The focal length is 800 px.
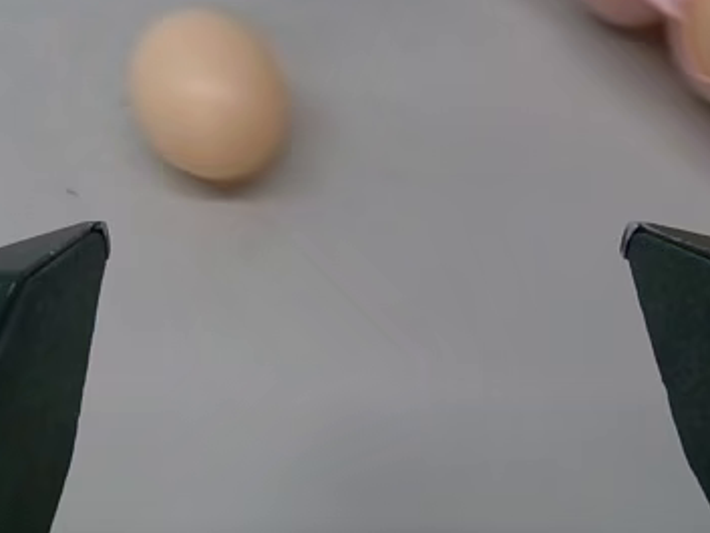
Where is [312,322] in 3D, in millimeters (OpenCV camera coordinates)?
(-10, 13, 184)

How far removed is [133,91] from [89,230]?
0.110 m

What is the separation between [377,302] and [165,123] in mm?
67

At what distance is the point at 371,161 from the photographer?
8.37 inches

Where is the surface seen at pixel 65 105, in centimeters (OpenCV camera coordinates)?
(-8.3, -4.6, 21.8)

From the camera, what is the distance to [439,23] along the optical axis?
0.811 feet

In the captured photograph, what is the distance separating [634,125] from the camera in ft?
0.749

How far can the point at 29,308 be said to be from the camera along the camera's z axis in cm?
7.2

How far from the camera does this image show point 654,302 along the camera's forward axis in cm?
10.0

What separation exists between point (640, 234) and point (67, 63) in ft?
0.601

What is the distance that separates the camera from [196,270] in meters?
0.190

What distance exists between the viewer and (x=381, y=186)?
208 mm

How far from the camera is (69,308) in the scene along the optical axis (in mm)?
85

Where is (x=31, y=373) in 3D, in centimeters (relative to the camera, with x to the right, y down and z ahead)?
(-3.0, 1.0, 7.3)

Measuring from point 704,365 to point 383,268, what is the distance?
0.109 metres

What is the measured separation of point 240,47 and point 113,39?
0.063m

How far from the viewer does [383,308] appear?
0.187 m
